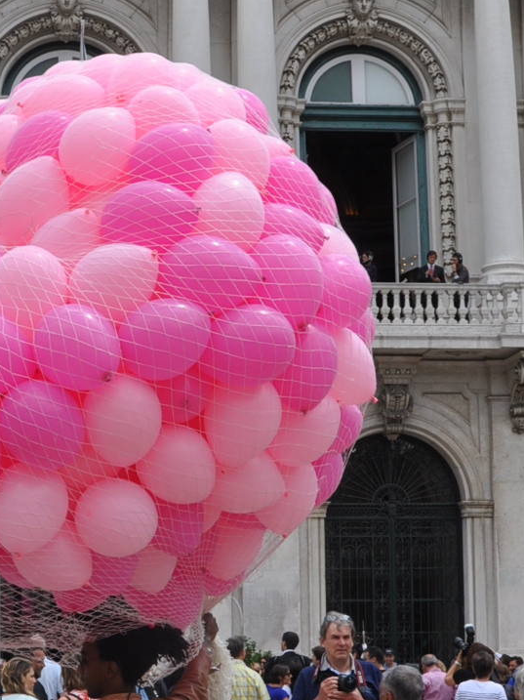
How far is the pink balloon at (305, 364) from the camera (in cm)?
579.7
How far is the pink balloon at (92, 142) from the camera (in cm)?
582.8
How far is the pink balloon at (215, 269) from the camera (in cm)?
552.3
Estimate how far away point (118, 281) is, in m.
5.527
